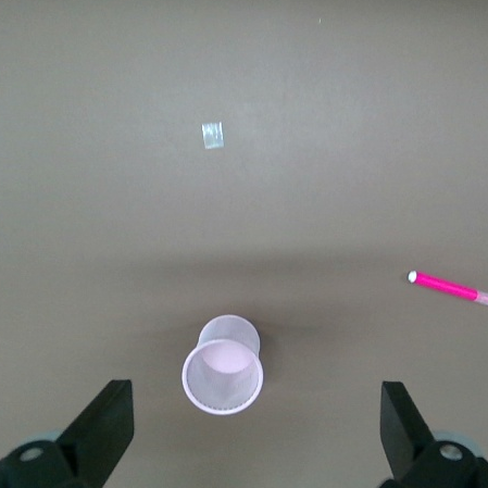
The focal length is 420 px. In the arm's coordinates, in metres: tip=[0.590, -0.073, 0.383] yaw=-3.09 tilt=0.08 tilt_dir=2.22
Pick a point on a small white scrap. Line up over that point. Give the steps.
Small white scrap: pixel (212, 134)
Going straight down, the gripper lands at: (264, 235)
Offset right in the image ≈ -0.060 m
Offset up in the image ≈ 0.129 m
Image right, in the arm's axes = (cos(yaw), sin(yaw)) = (cos(-3.09), sin(-3.09)) = (-0.999, -0.052)
Image up, in the arm's axes = (-sin(yaw), cos(yaw)) = (0.052, -0.999)
Move = offset right × image right + offset up × image up = -0.060 × (-0.999, -0.052) + 0.129 × (0.052, -0.999) = (0.067, -0.126) m
Goal = tip + move = (0.590, -0.073) + (0.067, -0.126) = (0.657, -0.199) m
Distance to move = √(0.067² + (-0.126)²) = 0.143 m
Lined up before moving (within 0.02 m)? 0.143 ≥ 0.02, so no
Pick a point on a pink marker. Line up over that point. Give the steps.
Pink marker: pixel (420, 278)
Going straight down, the gripper lands at: (264, 235)
Offset right in the image ≈ 0.204 m
Offset up in the image ≈ -0.064 m
Image right, in the arm's axes = (cos(yaw), sin(yaw)) = (cos(-3.09), sin(-3.09)) = (-0.999, -0.052)
Image up, in the arm's axes = (-sin(yaw), cos(yaw)) = (0.052, -0.999)
Move = offset right × image right + offset up × image up = 0.204 × (-0.999, -0.052) + (-0.064) × (0.052, -0.999) = (-0.207, 0.053) m
Goal = tip + move = (0.590, -0.073) + (-0.207, 0.053) = (0.383, -0.020) m
Distance to move = √((-0.207)² + 0.053²) = 0.214 m
Lined up before moving (within 0.02 m)? 0.214 ≥ 0.02, so no
